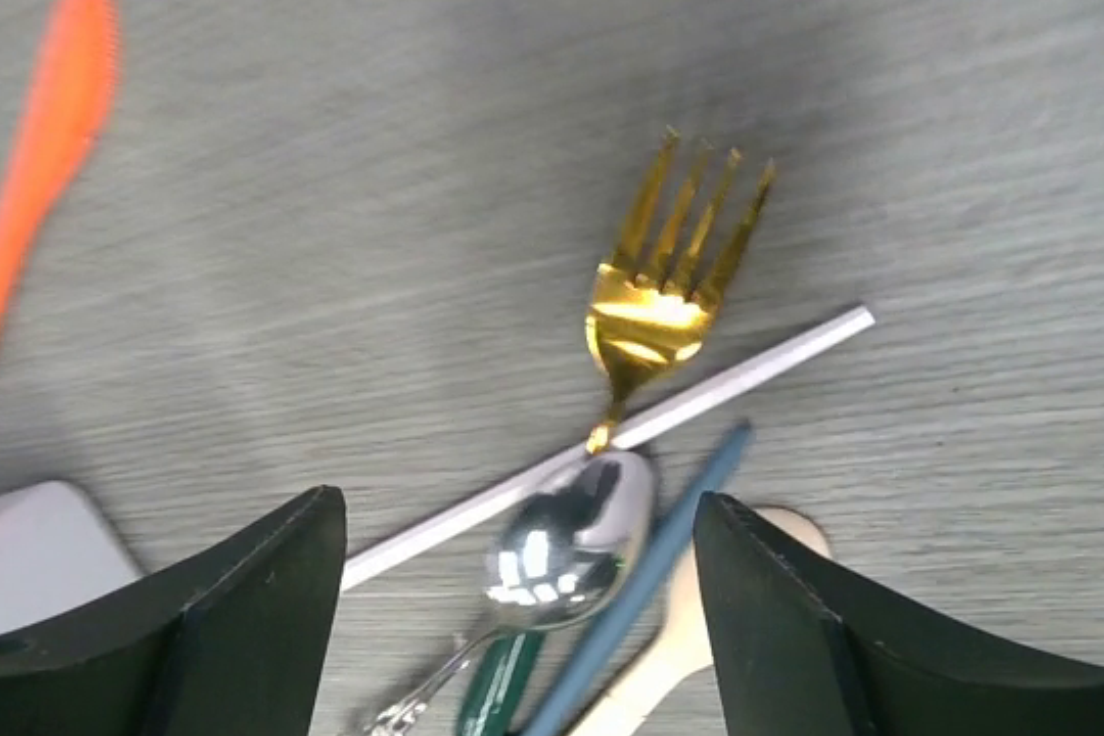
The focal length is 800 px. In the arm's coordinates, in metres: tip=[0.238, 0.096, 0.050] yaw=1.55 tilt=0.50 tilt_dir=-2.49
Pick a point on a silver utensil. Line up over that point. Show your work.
Silver utensil: pixel (561, 559)
Spot straight below the gripper: (574, 411)
Error right in the image ~ 0.003 m
Error up in the image ~ -0.029 m
Image right, in the arm's axes = (cos(yaw), sin(yaw)) = (cos(1.55), sin(1.55)) = (0.021, 1.000)
Image up, in the arm's axes = (-sin(yaw), cos(yaw)) = (-1.000, 0.021)
Move = error right * image right + error up * image up = 0.003 * (0.021, 1.000) + (-0.029) * (-1.000, 0.021) = (0.029, 0.002) m
Target = tip + move = (0.238, 0.096) + (0.029, 0.002) = (0.267, 0.098) m
Length of the move = sqrt(0.029**2 + 0.002**2) = 0.029 m
Already lined up (within 0.02 m)? 0.029 >= 0.02, so no
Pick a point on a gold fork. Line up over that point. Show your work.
Gold fork: pixel (653, 313)
Spot straight below the gripper: (574, 411)
Error right in the image ~ 0.019 m
Error up in the image ~ 0.031 m
Image right, in the arm's axes = (cos(yaw), sin(yaw)) = (cos(1.55), sin(1.55)) = (0.021, 1.000)
Image up, in the arm's axes = (-sin(yaw), cos(yaw)) = (-1.000, 0.021)
Move = error right * image right + error up * image up = 0.019 * (0.021, 1.000) + 0.031 * (-1.000, 0.021) = (-0.031, 0.020) m
Target = tip + move = (0.238, 0.096) + (-0.031, 0.020) = (0.207, 0.116) m
Length of the move = sqrt((-0.031)**2 + 0.020**2) = 0.037 m
Already lined up (within 0.02 m)? 0.037 >= 0.02, so no
